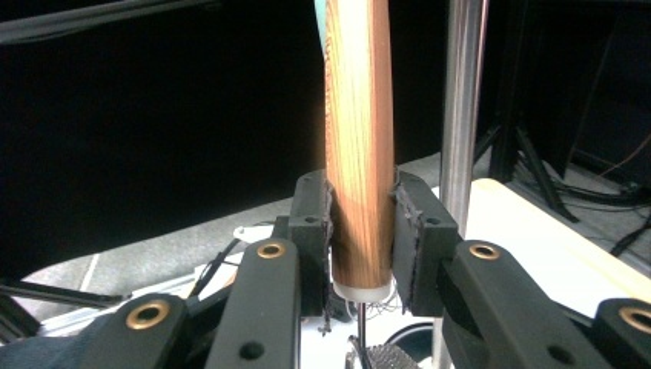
> Where along the depth axis is the spot at x=234, y=217, counting from the camera? Answer in a sentence.
The z-distance from the camera to the spot at x=234, y=217 is 1.64 metres.
> I need the actual distance from the spot at x=197, y=157 to the spot at x=263, y=177, not the on-screen one. Answer in a sentence.
The spot at x=197, y=157 and the spot at x=263, y=177 sit about 0.27 metres from each other.
> Could you work out the distance between the spot at x=57, y=152 and the spot at x=109, y=49? Answer in a sentence.
The straight-line distance between the spot at x=57, y=152 and the spot at x=109, y=49 is 0.40 metres.
> Range to the spot at x=263, y=177? Tell me briefly.
The depth at the spot at x=263, y=177 is 1.41 metres.
> Which is the far one, the spot at x=140, y=99 or the spot at x=197, y=157? Answer in a sentence.
Measured from the camera, the farther of the spot at x=140, y=99 and the spot at x=197, y=157 is the spot at x=197, y=157.
> In this picture, how far from the camera is the spot at x=608, y=288? Answer in a sentence.
The camera sees the spot at x=608, y=288 at a depth of 0.40 metres.
> What's the distance from my viewpoint to the spot at x=109, y=49? Answer in a sentence.
In camera coordinates, the spot at x=109, y=49 has a depth of 1.00 metres.
